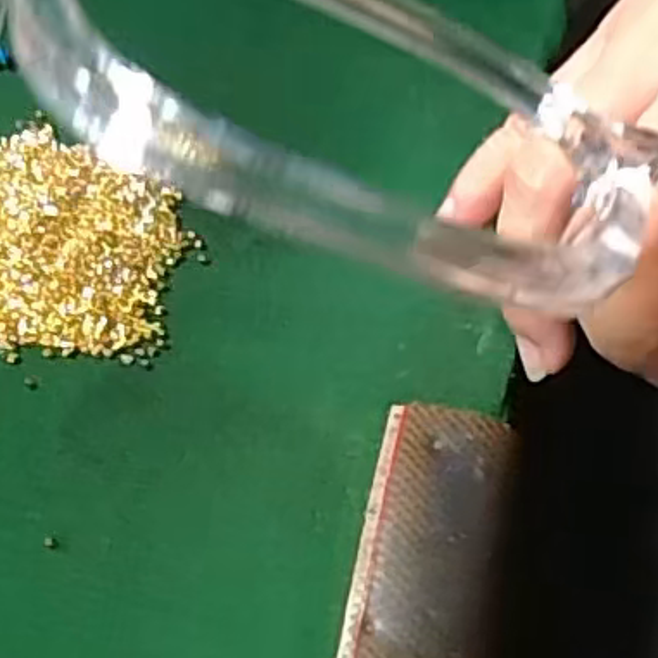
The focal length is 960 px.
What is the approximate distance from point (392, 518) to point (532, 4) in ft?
0.640

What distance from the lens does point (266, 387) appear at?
26.7 cm

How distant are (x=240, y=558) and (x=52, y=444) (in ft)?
0.196

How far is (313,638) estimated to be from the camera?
23.9cm

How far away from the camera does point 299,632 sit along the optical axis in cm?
24.0

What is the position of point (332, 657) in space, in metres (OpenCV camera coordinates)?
(0.001, 0.081, 0.236)

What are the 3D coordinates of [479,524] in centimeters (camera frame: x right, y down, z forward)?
(3.9, 5.1, 24.9)

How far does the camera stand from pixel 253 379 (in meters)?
0.268

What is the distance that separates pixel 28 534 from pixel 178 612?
44 millimetres

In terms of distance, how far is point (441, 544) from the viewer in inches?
9.66

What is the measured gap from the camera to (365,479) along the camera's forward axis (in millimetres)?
258

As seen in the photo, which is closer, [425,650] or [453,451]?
[425,650]

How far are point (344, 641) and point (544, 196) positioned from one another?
123 mm

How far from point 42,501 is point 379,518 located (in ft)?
0.289

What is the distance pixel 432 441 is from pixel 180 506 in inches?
2.72

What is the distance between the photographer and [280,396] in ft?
0.874

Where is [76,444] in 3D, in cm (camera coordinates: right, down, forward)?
(-6.8, 3.1, 25.9)

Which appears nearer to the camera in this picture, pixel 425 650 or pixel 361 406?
pixel 425 650

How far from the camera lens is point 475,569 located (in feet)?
0.802

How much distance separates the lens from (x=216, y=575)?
0.246 m
